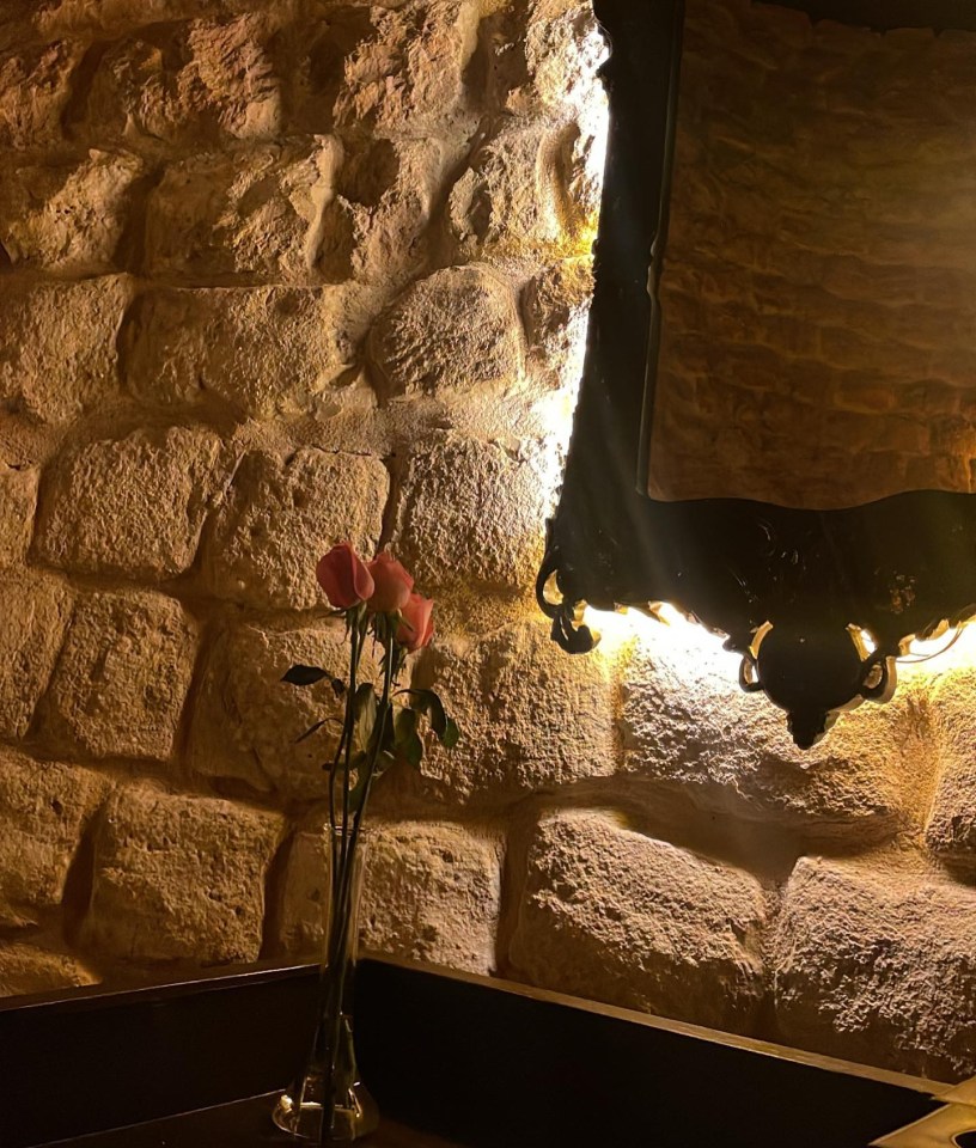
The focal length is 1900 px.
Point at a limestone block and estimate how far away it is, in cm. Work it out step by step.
Position in the image: (761, 749)
Endpoints: (624, 694), (912, 799)
Size in pixels = √((912 - 624)² + (799 - 694)²) = 307 px
True size ≈ 24.3 cm
Distance from the camera = focal length × true size / size in pixels = 1900 × 24.3 / 307 = 150.4 cm
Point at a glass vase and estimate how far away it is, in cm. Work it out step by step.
Position in the image: (333, 1043)
Endpoints: (323, 1143), (340, 832)
Size in pixels = √((340 - 323)² + (1143 - 832)²) = 311 px
True size ≈ 23.1 cm
Distance from the camera = focal length × true size / size in pixels = 1900 × 23.1 / 311 = 141.1 cm
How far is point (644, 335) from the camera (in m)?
1.57
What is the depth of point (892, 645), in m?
1.42
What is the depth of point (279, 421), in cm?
174.5
